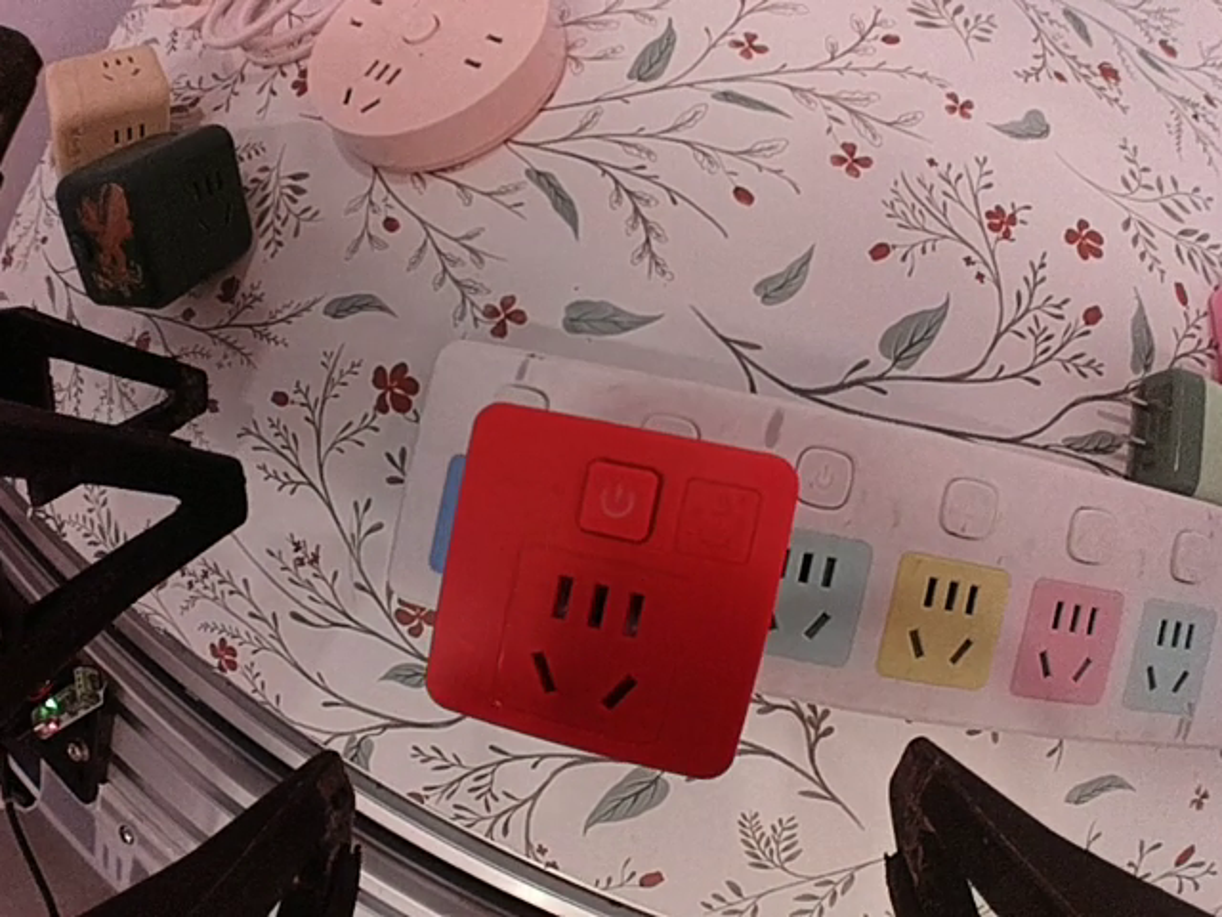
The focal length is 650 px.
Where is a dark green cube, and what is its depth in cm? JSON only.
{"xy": [153, 211], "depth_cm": 17.7}
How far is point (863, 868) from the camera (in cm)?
17.7
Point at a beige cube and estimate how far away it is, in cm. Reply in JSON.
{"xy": [105, 96], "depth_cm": 19.5}
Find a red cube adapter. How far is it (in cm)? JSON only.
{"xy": [611, 583], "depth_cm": 11.0}
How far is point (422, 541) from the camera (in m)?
0.18
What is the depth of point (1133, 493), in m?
0.15
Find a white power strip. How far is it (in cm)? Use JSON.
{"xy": [955, 574], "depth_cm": 15.6}
